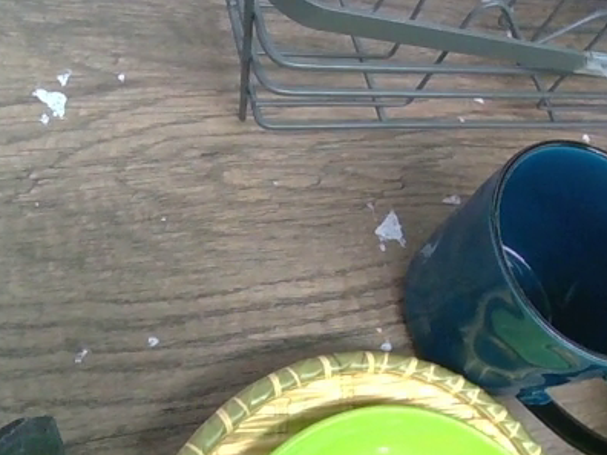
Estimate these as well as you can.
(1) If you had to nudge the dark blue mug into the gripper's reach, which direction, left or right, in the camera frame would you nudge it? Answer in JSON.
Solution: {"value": "left"}
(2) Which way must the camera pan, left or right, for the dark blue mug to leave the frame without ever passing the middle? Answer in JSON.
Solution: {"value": "left"}
